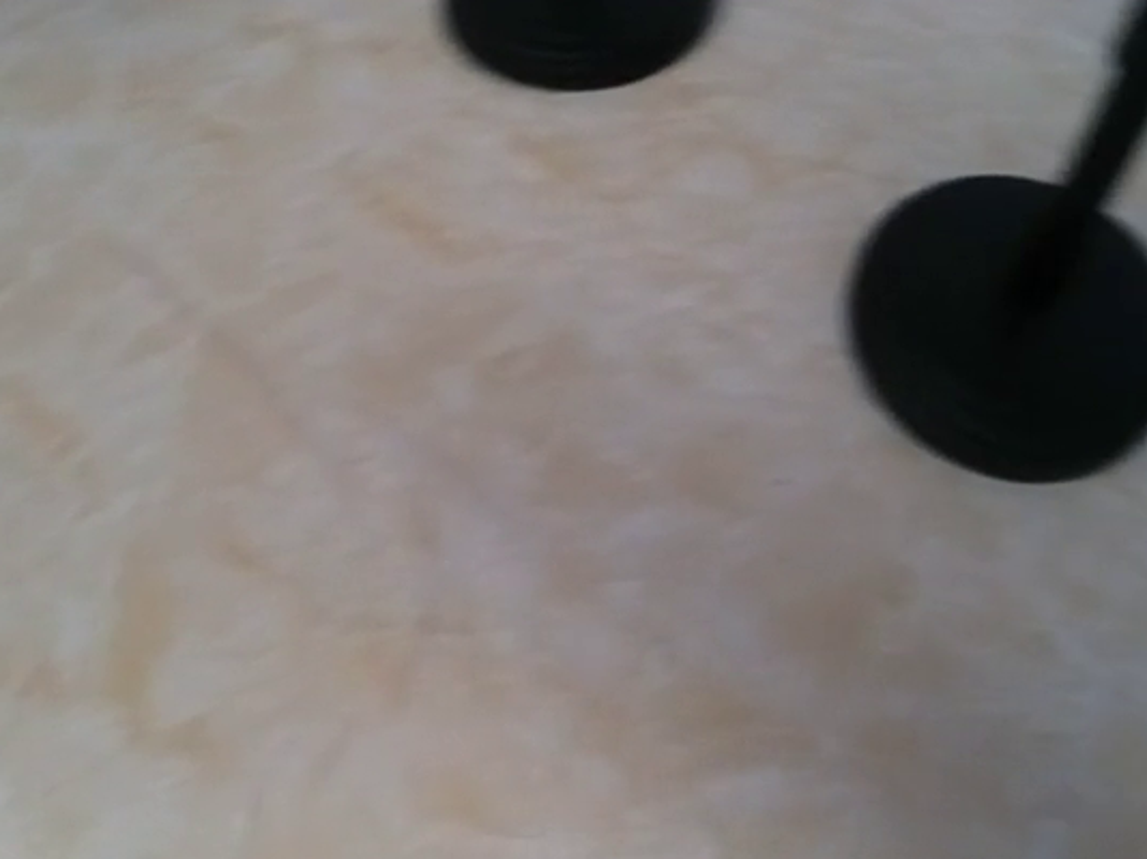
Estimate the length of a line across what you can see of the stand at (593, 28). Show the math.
Physical size ≈ 9.9 cm
Endpoints: (452, 28), (705, 28)
Apparent size = 705 - 452 = 253 px
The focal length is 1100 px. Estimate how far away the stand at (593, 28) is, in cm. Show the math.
Distance from the camera = focal length · physical size / apparent size = 1100 · 9.9 / 253 = 43.0 cm
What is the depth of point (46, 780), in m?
0.30
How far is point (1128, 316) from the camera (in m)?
0.32
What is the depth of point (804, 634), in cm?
30.6
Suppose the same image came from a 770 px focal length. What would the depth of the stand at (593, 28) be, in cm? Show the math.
Distance from the camera = focal length · physical size / apparent size = 770 · 9.9 / 253 = 30.1 cm
